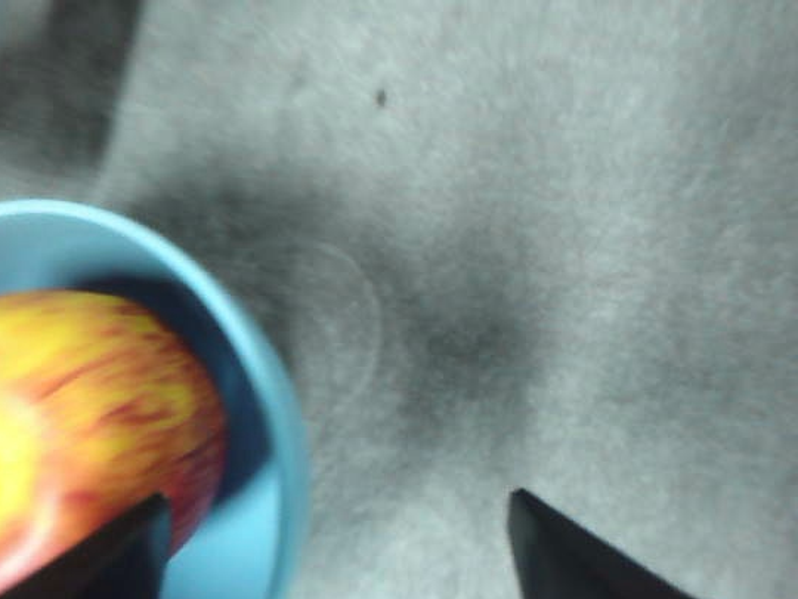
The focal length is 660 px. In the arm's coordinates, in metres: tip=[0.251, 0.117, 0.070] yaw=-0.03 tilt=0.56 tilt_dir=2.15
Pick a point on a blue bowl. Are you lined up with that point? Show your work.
Blue bowl: pixel (228, 580)
Where the gripper would land: (403, 485)
Offset right in the picture ~ -0.038 m
Offset up in the picture ~ -0.022 m
Picture right, in the arm's axes = (cos(yaw), sin(yaw)) = (cos(-0.03), sin(-0.03)) = (1.000, -0.030)
Picture up, in the arm's axes = (-sin(yaw), cos(yaw)) = (0.030, 1.000)
Move = offset right * picture right + offset up * picture up = -0.038 * (1.000, -0.030) + (-0.022) * (0.030, 1.000) = (-0.039, -0.021) m
Target = tip + move = (0.251, 0.117) + (-0.039, -0.021) = (0.212, 0.096) m
Distance to move = sqrt((-0.039)**2 + (-0.021)**2) = 0.044 m
Lined up (within 0.02 m)? 0.044 >= 0.02, so no
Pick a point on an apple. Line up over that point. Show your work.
Apple: pixel (27, 413)
Where the gripper would land: (403, 485)
Offset right in the picture ~ -0.055 m
Offset up in the picture ~ 0.018 m
Picture right, in the arm's axes = (cos(yaw), sin(yaw)) = (cos(-0.03), sin(-0.03)) = (1.000, -0.030)
Picture up, in the arm's axes = (-sin(yaw), cos(yaw)) = (0.030, 1.000)
Move = offset right * picture right + offset up * picture up = -0.055 * (1.000, -0.030) + 0.018 * (0.030, 1.000) = (-0.054, 0.020) m
Target = tip + move = (0.251, 0.117) + (-0.054, 0.020) = (0.197, 0.137) m
Distance to move = sqrt((-0.054)**2 + 0.020**2) = 0.058 m
Lined up before moving (within 0.02 m)? 0.058 >= 0.02, so no
